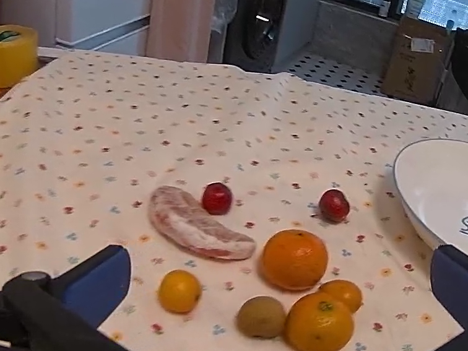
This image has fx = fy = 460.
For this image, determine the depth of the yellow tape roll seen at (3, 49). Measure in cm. It's about 44.0 centimetres away.
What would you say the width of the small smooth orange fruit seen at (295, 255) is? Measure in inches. The small smooth orange fruit seen at (295, 255): about 1.7 inches.
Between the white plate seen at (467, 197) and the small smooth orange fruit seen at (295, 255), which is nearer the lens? Closer: the small smooth orange fruit
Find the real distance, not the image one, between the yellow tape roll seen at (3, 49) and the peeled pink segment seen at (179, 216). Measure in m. About 0.314 metres apart.
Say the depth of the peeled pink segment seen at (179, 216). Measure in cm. About 31.1 centimetres from the camera.
